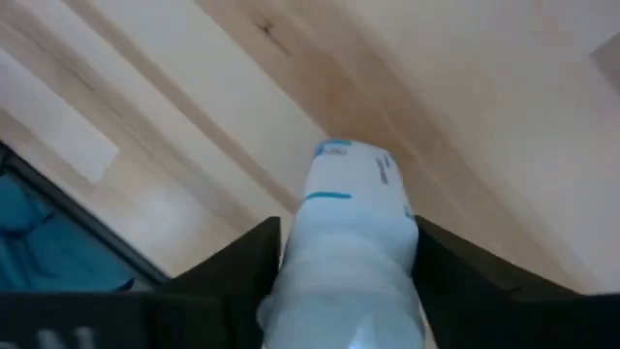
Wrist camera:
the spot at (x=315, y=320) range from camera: 3 inches
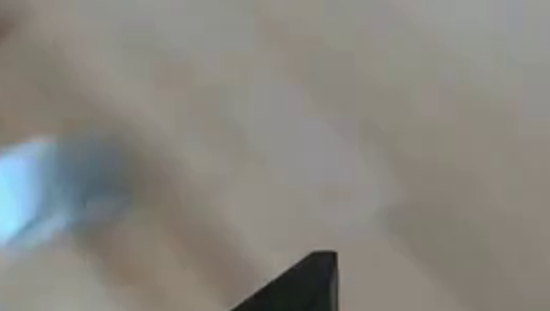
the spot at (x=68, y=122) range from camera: 17 inches
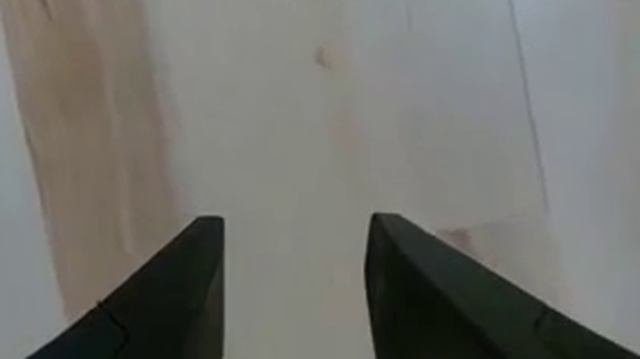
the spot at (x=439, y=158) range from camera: 8 inches
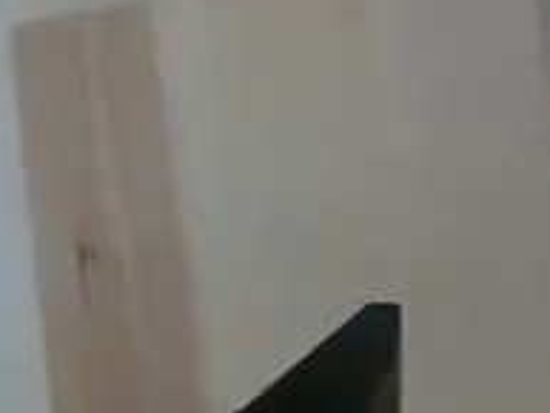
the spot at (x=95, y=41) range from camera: 9 inches
